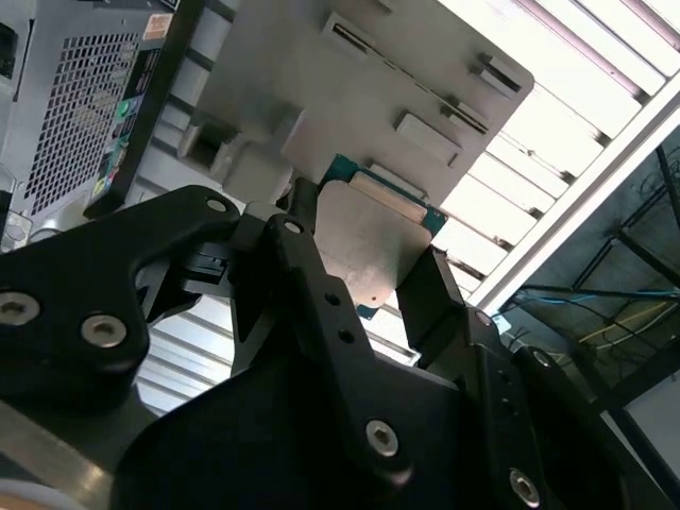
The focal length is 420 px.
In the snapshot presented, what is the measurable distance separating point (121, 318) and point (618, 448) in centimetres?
10.2

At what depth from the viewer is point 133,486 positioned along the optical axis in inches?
1.99

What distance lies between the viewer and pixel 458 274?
413 mm

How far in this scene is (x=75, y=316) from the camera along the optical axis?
0.061m

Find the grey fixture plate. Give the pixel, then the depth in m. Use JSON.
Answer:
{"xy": [352, 73], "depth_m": 0.320}

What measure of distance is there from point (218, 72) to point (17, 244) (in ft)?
0.604

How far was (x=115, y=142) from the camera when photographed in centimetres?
31.1

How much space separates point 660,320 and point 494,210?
141.8 centimetres

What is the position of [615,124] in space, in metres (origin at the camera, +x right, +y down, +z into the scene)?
(0.228, -0.105, 0.341)

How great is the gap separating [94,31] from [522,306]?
1390mm

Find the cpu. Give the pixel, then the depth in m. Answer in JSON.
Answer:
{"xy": [374, 237], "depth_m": 0.144}

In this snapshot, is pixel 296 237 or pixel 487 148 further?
pixel 487 148

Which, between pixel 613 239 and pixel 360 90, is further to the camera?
pixel 613 239

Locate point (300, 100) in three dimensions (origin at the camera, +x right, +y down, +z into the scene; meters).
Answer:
(-0.030, -0.120, 0.329)

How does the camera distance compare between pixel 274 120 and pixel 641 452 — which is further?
pixel 641 452

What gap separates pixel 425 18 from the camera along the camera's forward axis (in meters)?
0.301

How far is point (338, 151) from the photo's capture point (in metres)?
0.348

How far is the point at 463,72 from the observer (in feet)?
1.042

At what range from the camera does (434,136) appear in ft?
1.086
